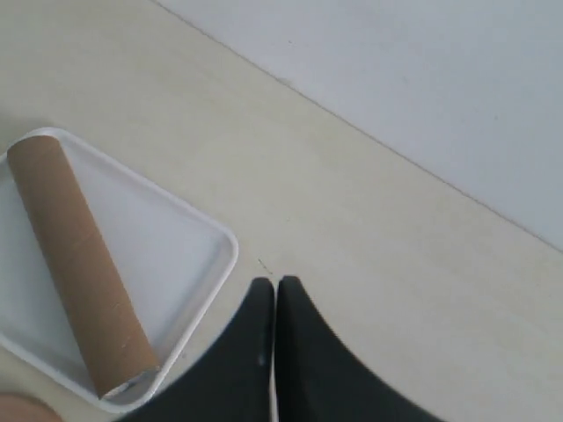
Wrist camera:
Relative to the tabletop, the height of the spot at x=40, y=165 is 5.1 cm.
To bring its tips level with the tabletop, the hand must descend 31.7 cm.
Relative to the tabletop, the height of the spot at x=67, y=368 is 0.0 cm.
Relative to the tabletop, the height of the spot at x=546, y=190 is 7.6 cm.
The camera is 43.5 cm above the tabletop.
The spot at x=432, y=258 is 0.0 cm above the tabletop.
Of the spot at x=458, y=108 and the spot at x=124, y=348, the spot at x=458, y=108 is higher.
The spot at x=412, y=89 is 10.6 cm above the tabletop.
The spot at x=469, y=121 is 10.6 cm above the tabletop.
